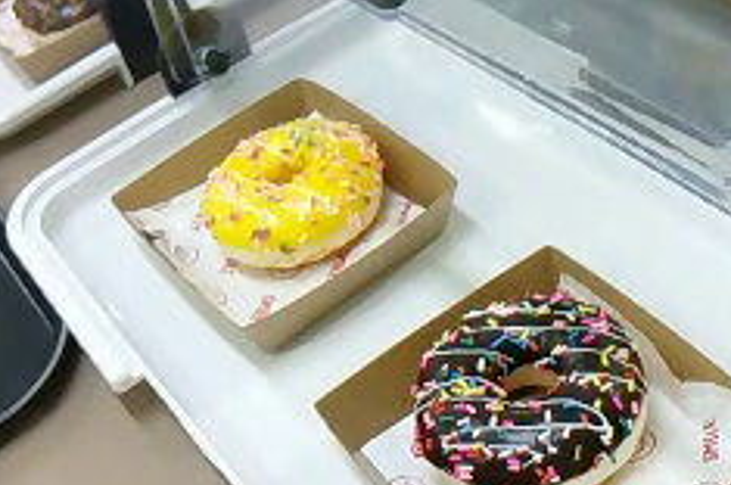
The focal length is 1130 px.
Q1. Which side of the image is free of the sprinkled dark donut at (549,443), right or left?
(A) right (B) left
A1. B

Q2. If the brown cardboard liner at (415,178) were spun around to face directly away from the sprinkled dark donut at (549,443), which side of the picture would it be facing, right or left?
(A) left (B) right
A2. A

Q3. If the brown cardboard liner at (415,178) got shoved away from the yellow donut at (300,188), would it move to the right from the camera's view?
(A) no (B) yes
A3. B

